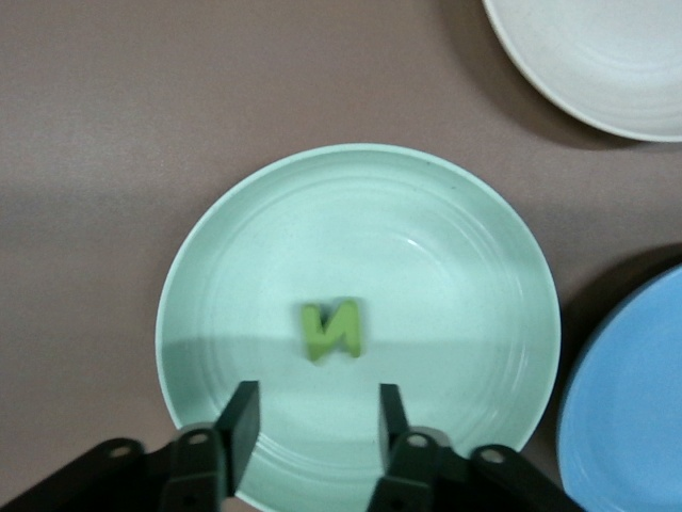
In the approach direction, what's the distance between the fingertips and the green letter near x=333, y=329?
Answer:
approximately 0.049 meters
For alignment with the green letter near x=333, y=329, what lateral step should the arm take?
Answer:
0.004 meters right
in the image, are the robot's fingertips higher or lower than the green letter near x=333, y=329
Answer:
lower
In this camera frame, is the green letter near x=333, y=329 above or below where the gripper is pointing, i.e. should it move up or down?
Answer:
up
